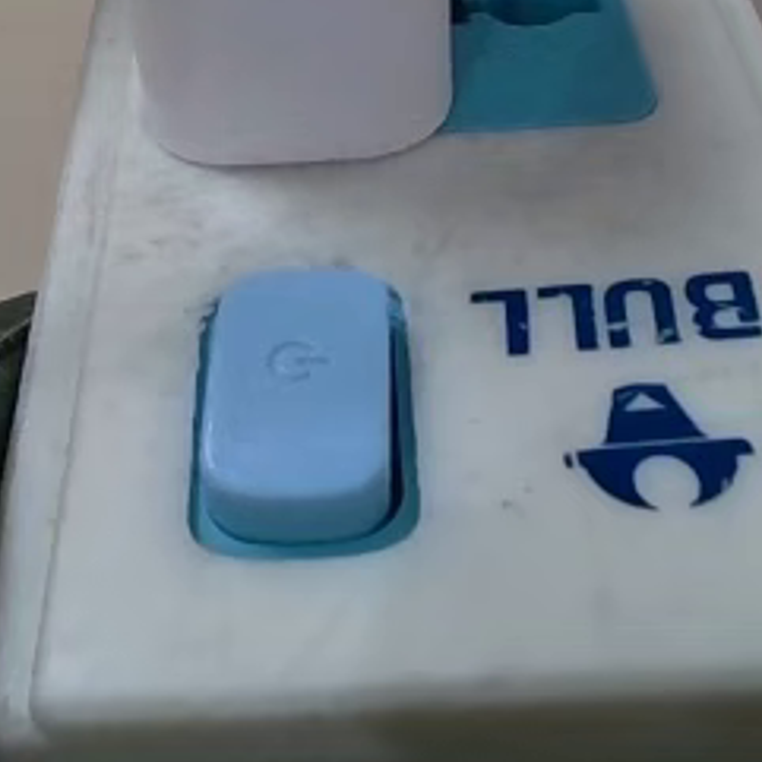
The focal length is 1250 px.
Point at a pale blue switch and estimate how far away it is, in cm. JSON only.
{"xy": [301, 396], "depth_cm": 7.1}
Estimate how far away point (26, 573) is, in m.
0.067
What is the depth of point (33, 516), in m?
0.070
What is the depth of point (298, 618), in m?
0.065
